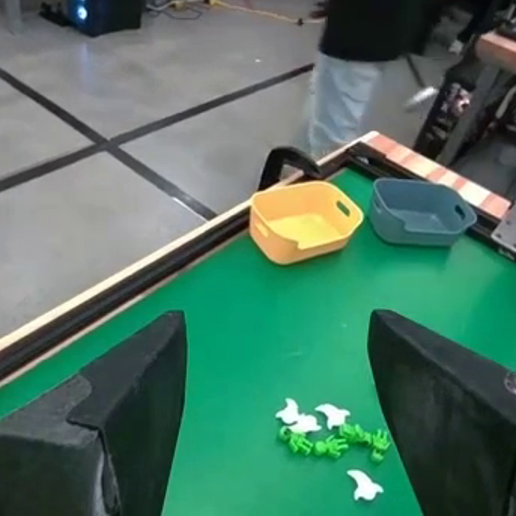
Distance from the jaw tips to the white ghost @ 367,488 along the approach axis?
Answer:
approximately 27.1cm
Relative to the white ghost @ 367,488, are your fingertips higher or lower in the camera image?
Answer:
higher
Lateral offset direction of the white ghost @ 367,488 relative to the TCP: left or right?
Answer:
right
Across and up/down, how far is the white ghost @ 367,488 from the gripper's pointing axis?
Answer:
12.0cm right / 32.5cm down
